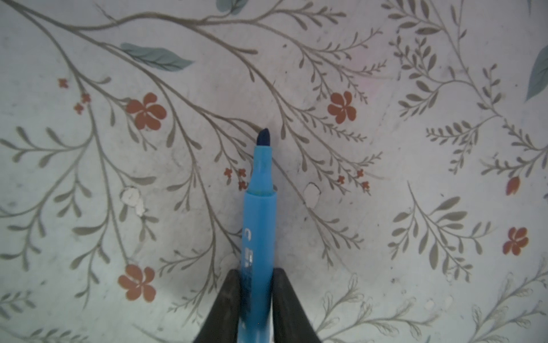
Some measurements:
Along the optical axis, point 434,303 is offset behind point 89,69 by 2.8 cm.
